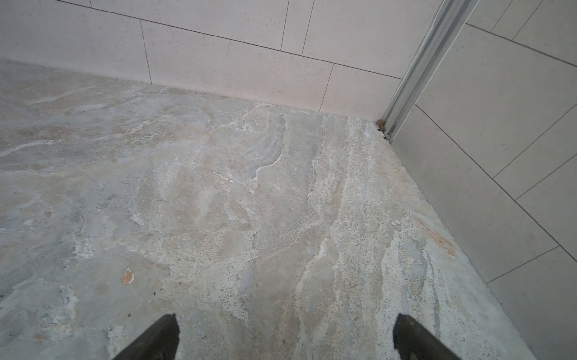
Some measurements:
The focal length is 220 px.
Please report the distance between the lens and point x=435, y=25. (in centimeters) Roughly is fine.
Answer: 39 cm from the camera.
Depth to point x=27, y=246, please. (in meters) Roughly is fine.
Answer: Close to 0.16 m.
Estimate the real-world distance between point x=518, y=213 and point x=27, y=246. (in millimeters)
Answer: Best guess: 476 mm.
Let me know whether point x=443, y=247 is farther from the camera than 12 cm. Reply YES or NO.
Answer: YES
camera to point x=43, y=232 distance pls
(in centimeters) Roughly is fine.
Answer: 17 cm.
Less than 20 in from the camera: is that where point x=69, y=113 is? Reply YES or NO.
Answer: YES
